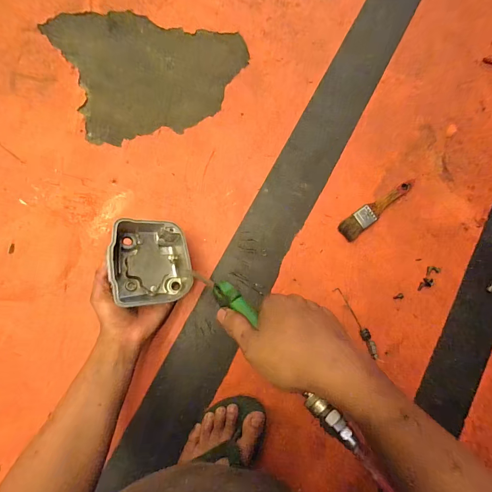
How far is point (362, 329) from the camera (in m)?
0.485
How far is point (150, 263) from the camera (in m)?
0.405
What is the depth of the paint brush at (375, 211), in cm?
52.7
